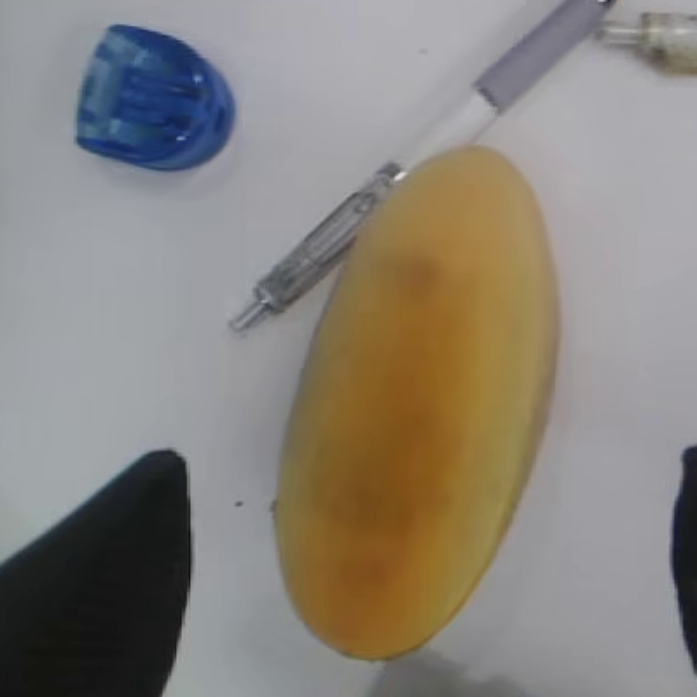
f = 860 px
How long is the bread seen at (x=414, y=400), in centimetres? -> Approximately 11.7 cm
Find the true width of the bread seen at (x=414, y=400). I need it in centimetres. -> Approximately 5.7 cm
